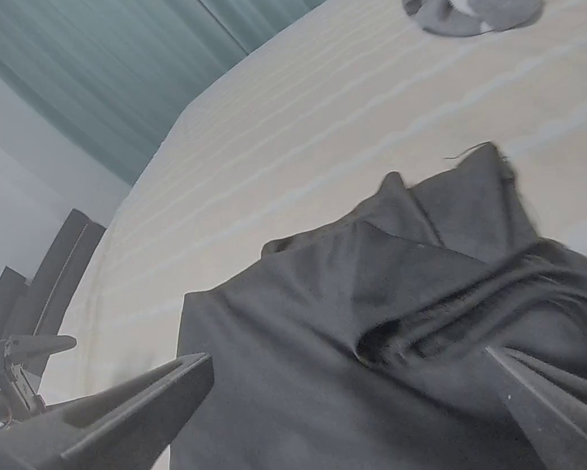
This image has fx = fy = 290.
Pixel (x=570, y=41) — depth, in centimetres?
15.5 cm
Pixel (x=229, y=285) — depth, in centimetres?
27.0 cm
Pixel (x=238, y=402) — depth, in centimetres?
19.3 cm
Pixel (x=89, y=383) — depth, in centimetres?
42.8 cm
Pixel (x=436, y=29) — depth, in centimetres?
28.0 cm
